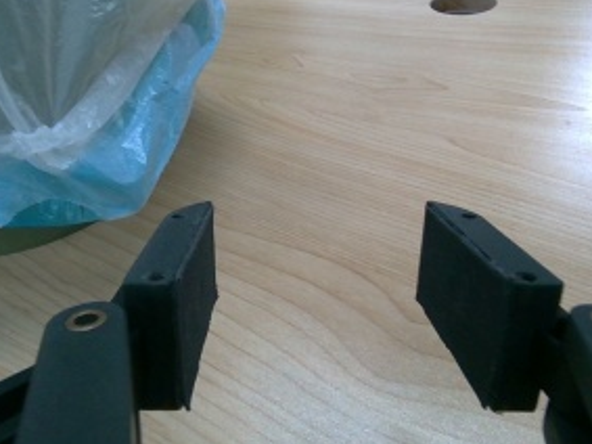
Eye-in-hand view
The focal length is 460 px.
(1) Is it the spot at pixel (314, 7) or the spot at pixel (532, 170) that's closer to the camera?
A. the spot at pixel (314, 7) B. the spot at pixel (532, 170)
Solution: B
(2) dist the spot at pixel (549, 279) to the spot at pixel (532, 170)?
A. 62.4 centimeters B. 8.1 centimeters C. 16.0 centimeters D. 31.6 centimeters
Solution: C
(3) The spot at pixel (245, 38) or the spot at pixel (312, 223), farther from camera?
A. the spot at pixel (312, 223) B. the spot at pixel (245, 38)
Solution: B
